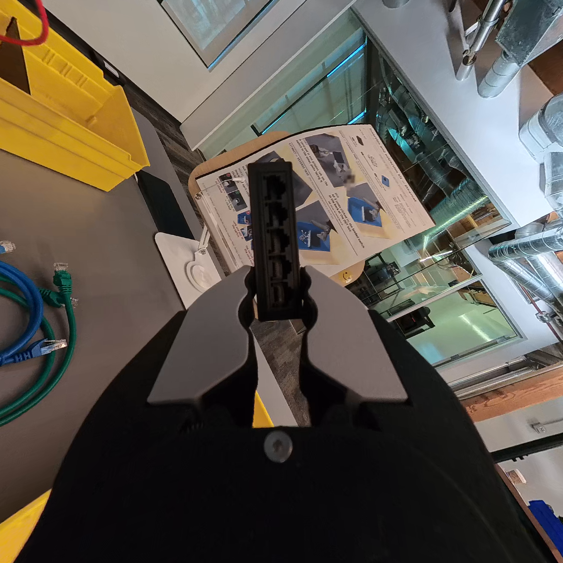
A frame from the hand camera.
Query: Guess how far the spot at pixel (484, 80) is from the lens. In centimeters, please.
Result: About 210 centimeters from the camera.
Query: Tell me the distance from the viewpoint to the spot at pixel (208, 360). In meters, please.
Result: It's 0.07 meters away.
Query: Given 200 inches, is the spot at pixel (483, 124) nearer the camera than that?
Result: yes
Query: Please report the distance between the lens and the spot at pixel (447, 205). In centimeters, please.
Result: Depth: 396 centimeters.
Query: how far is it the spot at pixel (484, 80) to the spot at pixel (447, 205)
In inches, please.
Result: About 85 inches, straight-line.
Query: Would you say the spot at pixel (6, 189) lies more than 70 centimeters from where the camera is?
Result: no
